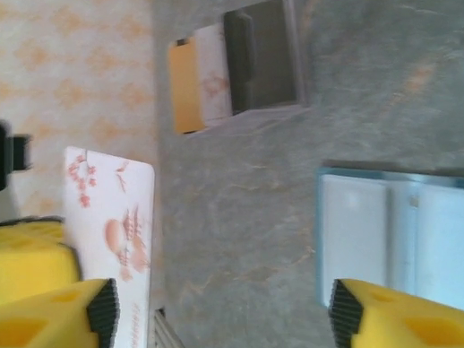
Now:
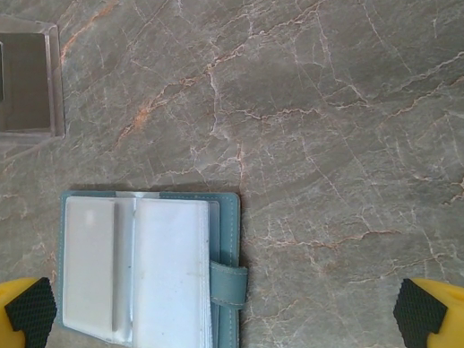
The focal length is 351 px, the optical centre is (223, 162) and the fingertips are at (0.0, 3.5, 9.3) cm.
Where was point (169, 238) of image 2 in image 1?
out of view
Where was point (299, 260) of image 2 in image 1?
out of view
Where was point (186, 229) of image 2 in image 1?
out of view
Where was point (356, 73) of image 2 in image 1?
out of view
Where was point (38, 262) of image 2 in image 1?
[291, 234]
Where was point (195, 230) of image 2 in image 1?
out of view
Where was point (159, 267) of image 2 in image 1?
[457, 275]
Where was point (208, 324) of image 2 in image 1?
out of view
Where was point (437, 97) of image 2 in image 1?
out of view
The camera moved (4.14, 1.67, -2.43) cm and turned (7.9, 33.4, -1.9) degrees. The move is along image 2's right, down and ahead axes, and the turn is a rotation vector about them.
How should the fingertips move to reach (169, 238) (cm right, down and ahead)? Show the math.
In image 1: out of view, so can't triangulate
Estimated depth ~ 20.9 cm
Right of the camera = (x - centre x) * depth / focal length = (169 - 223) * 20.9 / 351 = -3.2 cm
Down from the camera = (y - centre y) * depth / focal length = (238 - 162) * 20.9 / 351 = 4.5 cm
Offset = (right, down, depth) - fingertips = (-3.2, 4.5, 20.9) - (0.0, 3.5, 9.3) = (-3.2, 1.0, 11.6) cm
Would the fingertips close on that exact spot? no
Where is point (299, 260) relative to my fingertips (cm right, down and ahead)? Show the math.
In image 1: out of view, so can't triangulate
Estimated depth ~ 18.1 cm
Right of the camera = (x - centre x) * depth / focal length = (299 - 223) * 18.1 / 351 = 3.9 cm
Down from the camera = (y - centre y) * depth / focal length = (260 - 162) * 18.1 / 351 = 5.1 cm
Offset = (right, down, depth) - fingertips = (3.9, 5.1, 18.1) - (0.0, 3.5, 9.3) = (3.9, 1.6, 8.8) cm
Would the fingertips close on that exact spot? no
